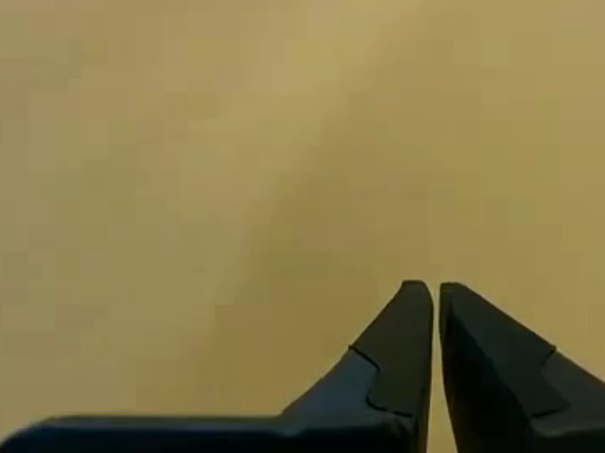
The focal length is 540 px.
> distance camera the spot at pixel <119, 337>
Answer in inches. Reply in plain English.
About 5.1 inches from the camera.
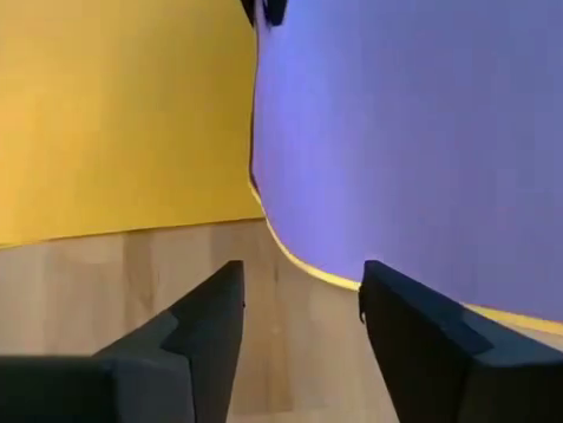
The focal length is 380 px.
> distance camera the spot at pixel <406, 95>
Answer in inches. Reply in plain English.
About 6.2 inches from the camera.
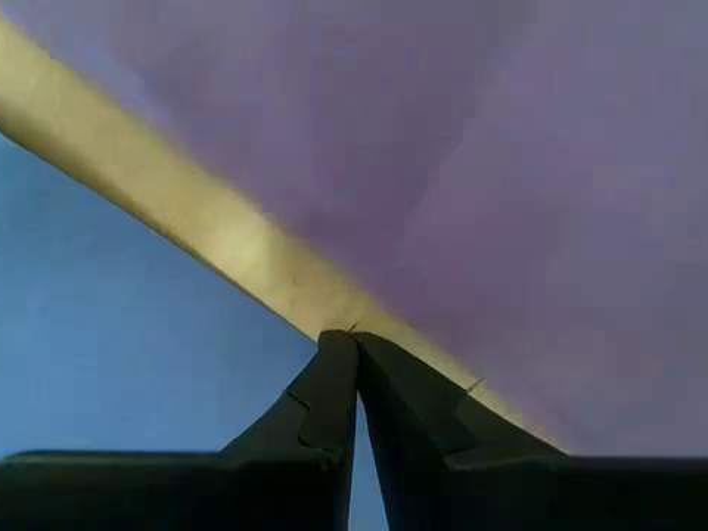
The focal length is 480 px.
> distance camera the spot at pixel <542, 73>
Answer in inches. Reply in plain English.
About 2.9 inches from the camera.
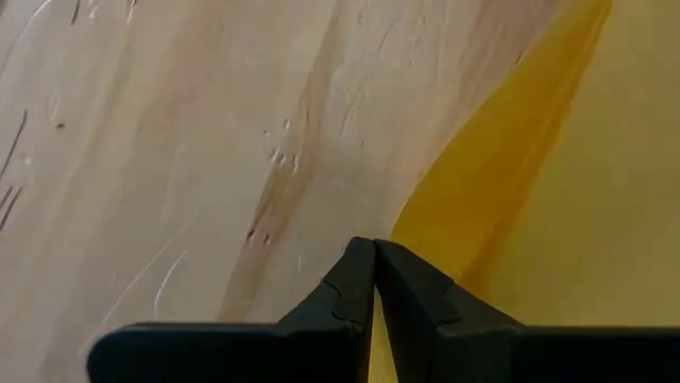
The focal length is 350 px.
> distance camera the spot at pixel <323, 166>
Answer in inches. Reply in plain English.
About 4.3 inches from the camera.
